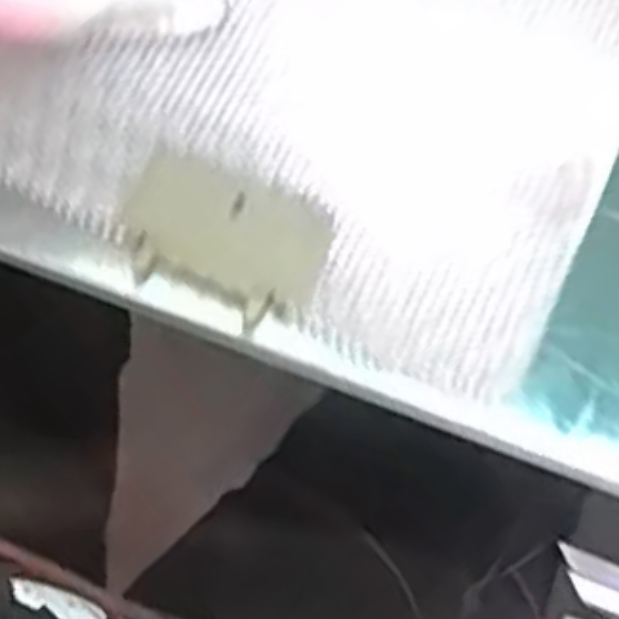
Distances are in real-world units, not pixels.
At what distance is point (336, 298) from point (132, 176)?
105 mm

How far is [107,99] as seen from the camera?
0.501 metres

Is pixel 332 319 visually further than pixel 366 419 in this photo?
No

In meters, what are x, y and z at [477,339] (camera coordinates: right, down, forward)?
(0.070, 0.012, 0.473)

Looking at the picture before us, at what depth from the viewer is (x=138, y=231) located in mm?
482

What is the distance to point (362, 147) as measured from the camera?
19.72 inches

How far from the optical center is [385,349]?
47.3 cm

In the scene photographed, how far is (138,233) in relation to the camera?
482mm

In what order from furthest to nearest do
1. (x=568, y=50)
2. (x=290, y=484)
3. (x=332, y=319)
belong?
(x=290, y=484)
(x=568, y=50)
(x=332, y=319)

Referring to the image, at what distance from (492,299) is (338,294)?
0.065m

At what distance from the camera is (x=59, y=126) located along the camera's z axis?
49.9 centimetres

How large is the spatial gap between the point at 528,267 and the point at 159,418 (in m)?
0.758

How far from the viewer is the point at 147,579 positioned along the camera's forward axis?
0.678 meters

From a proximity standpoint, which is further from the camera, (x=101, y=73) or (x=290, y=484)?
(x=290, y=484)

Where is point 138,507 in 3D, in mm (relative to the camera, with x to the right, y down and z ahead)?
(-180, 207, 1182)

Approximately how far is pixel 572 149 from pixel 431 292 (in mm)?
94

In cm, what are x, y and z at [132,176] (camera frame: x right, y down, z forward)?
(-7.8, -5.9, 49.0)

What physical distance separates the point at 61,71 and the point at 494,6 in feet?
0.676

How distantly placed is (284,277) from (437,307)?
0.066m

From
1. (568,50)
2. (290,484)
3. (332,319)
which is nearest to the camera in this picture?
(332,319)

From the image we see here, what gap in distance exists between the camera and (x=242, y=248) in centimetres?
48.1

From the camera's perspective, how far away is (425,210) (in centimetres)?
48.9
